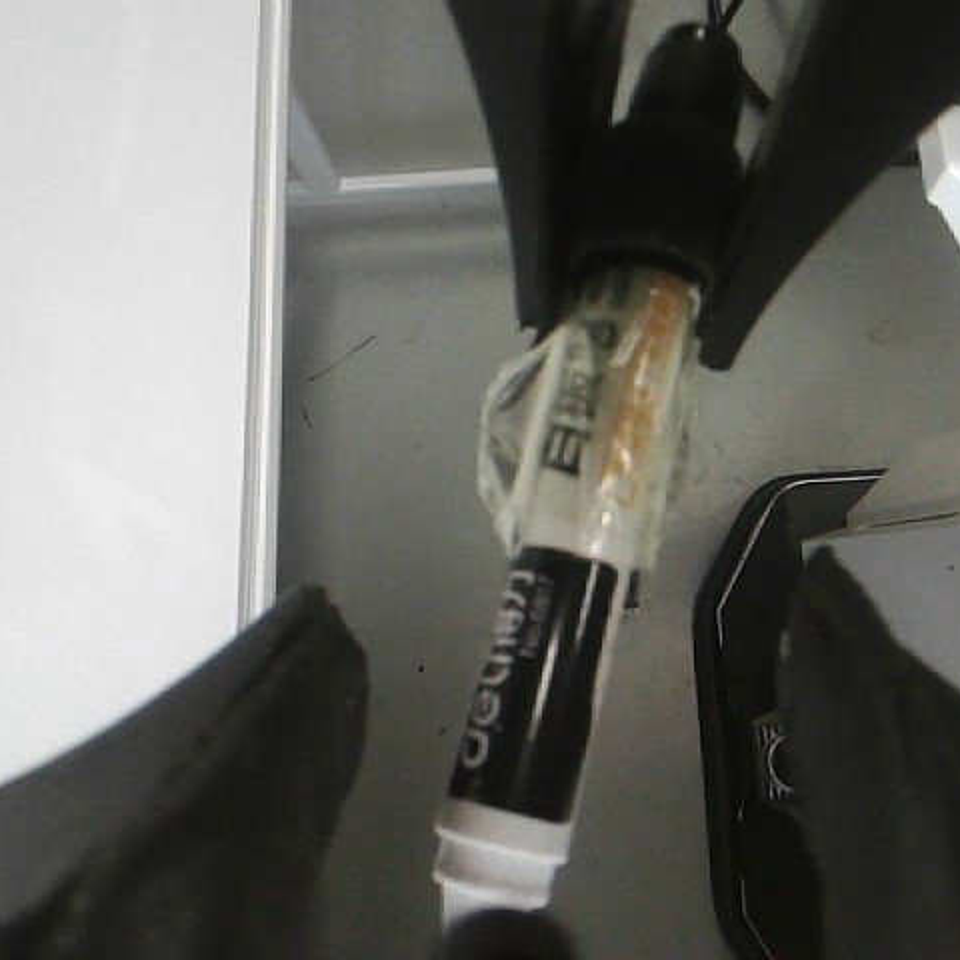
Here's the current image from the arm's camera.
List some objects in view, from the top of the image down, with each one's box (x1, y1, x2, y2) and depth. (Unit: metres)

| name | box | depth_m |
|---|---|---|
| white metal frame | [238, 0, 292, 626] | 0.404 |
| white metal frame | [288, 90, 498, 208] | 1.087 |
| black plastic case | [694, 470, 880, 960] | 0.884 |

